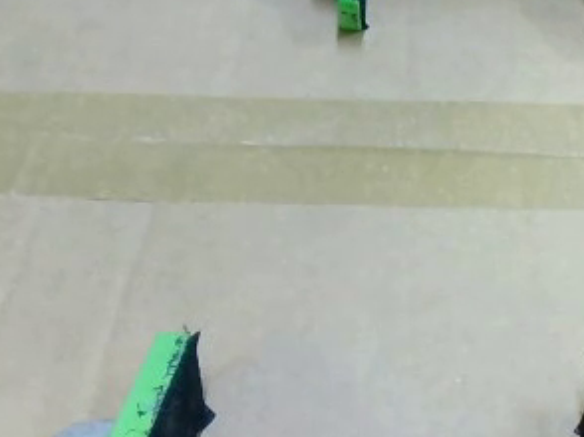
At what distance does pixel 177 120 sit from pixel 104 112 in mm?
25

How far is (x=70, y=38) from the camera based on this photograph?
24.4 centimetres

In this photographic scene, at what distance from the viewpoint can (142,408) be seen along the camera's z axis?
11.7 centimetres

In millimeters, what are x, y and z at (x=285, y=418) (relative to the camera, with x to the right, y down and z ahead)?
(-2, 41, 146)

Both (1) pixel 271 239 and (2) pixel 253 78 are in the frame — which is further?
(2) pixel 253 78

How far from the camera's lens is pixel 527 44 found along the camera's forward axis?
225 millimetres

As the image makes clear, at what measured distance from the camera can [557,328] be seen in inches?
6.08

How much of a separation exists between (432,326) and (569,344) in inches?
1.24

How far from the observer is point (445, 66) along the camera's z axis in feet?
0.718

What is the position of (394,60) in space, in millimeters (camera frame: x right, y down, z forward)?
(32, -50, 223)

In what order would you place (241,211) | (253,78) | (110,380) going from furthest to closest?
(253,78), (241,211), (110,380)

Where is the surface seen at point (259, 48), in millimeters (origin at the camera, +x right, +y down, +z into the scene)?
(-11, -55, 231)

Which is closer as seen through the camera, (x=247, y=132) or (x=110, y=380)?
(x=110, y=380)

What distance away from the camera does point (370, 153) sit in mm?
196

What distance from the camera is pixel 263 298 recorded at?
16.7cm

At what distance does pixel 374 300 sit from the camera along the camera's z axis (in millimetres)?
164

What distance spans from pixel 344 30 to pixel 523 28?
0.202 feet

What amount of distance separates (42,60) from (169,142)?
70mm

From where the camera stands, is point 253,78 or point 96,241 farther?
point 253,78

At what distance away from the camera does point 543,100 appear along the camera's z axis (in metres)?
0.206

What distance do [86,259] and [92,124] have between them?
0.052 meters

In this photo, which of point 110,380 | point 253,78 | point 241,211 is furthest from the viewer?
point 253,78

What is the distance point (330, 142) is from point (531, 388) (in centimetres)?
8.9
